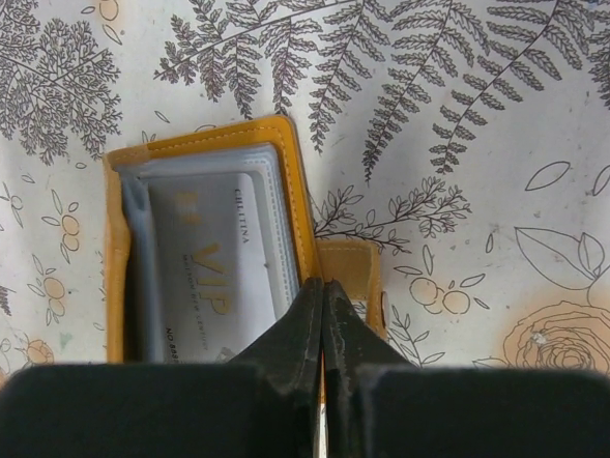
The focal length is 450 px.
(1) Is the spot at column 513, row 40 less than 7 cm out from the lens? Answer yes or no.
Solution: No.
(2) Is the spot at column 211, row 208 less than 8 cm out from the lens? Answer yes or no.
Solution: No.
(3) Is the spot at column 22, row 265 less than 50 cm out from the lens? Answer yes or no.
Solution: Yes.
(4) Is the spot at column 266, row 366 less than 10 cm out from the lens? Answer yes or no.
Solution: Yes.
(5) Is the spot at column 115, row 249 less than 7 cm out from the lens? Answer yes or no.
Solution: No.
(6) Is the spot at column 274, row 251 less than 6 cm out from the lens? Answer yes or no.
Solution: No.
